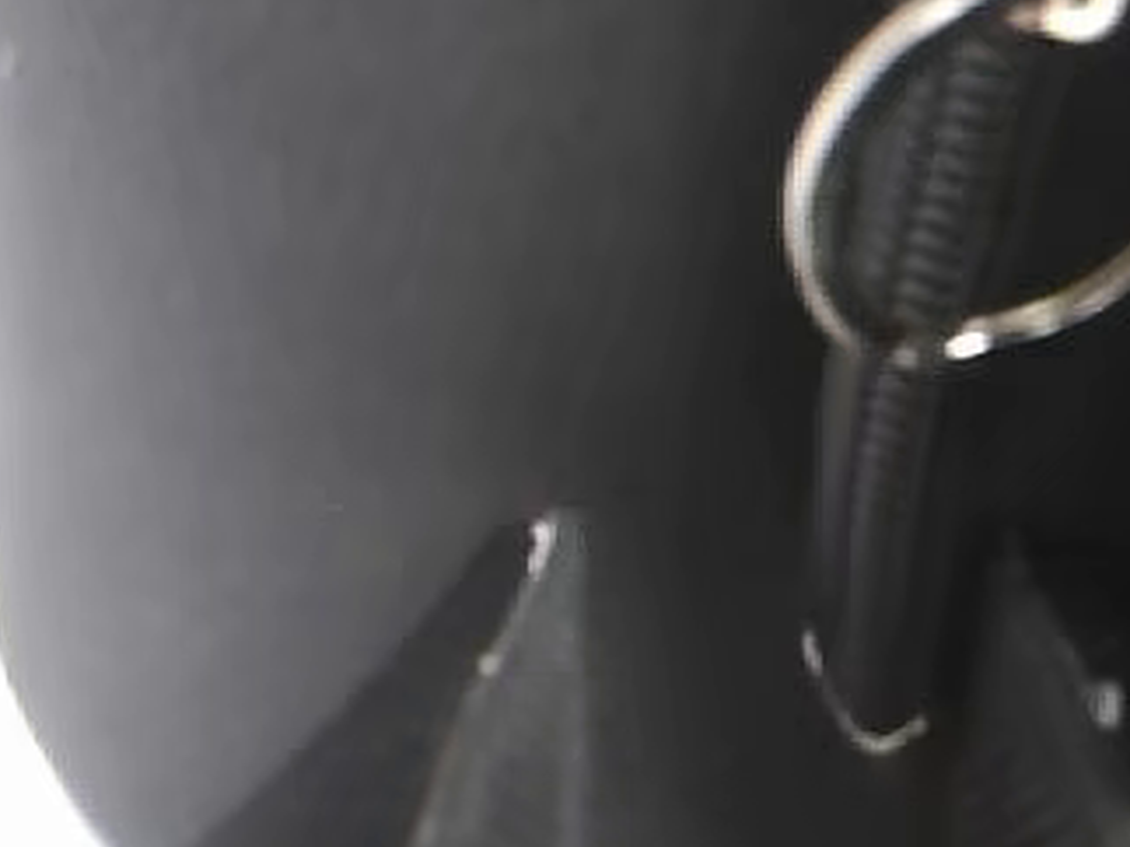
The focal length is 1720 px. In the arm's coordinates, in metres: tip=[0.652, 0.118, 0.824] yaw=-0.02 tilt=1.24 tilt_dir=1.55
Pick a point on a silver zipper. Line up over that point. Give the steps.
Silver zipper: at (1005, 106)
Where the gripper would land: (771, 641)
Error right in the picture: about 0.012 m
Error up in the picture: about 0.005 m
Picture right, in the arm's axes = (cos(yaw), sin(yaw)) = (cos(-0.02), sin(-0.02)) = (1.000, -0.020)
Picture up, in the arm's axes = (-sin(yaw), cos(yaw)) = (0.020, 1.000)
Move = error right * picture right + error up * picture up = 0.012 * (1.000, -0.020) + 0.005 * (0.020, 1.000) = (0.012, 0.005) m
Goal = tip + move = (0.652, 0.118) + (0.012, 0.005) = (0.664, 0.123) m
Length of the move = sqrt(0.012^2 + 0.005^2) = 0.013 m
Lined up before the move (within 0.02 m)? 0.013 < 0.02, so yes
